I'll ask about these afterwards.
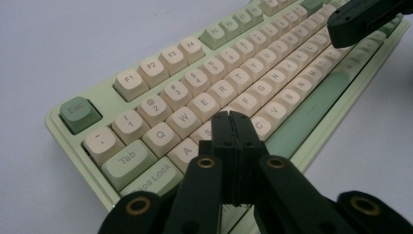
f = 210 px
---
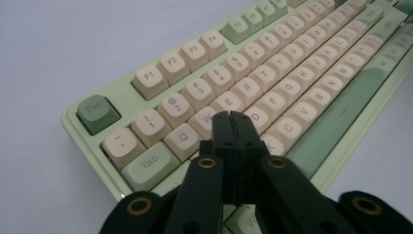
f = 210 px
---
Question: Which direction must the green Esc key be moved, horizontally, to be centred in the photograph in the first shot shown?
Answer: Right

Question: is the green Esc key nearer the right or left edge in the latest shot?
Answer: Left

